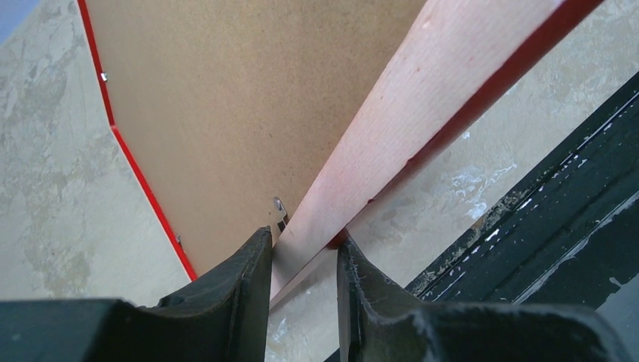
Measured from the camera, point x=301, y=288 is 0.365 m away.
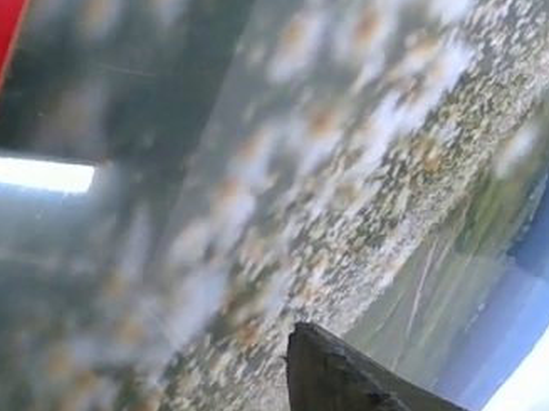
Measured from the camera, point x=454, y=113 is 0.233 m away.
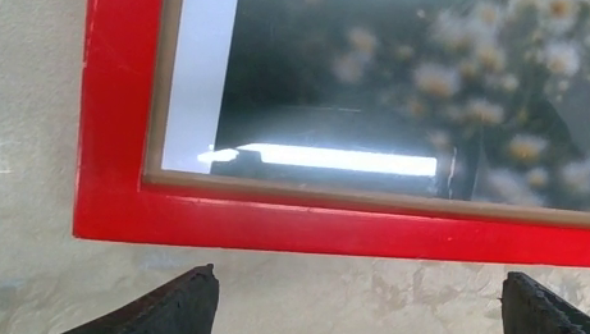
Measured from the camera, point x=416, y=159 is 0.228 m away.
